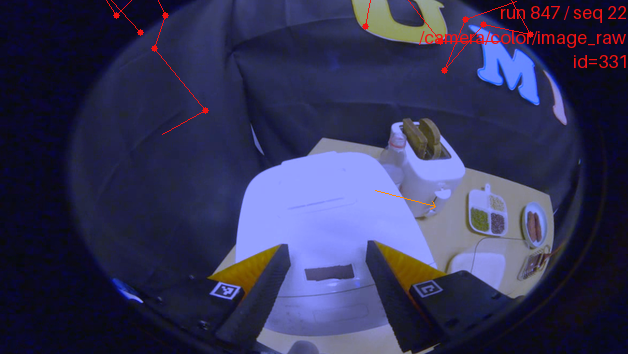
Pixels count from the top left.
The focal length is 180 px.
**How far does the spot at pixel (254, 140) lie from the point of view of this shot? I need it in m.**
0.861

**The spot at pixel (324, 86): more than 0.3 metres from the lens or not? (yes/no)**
yes

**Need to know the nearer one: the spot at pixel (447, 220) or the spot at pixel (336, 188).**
spot at pixel (336, 188)

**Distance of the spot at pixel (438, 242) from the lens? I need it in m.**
0.320

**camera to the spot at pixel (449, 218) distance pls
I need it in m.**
0.356

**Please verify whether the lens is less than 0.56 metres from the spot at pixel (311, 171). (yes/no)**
yes

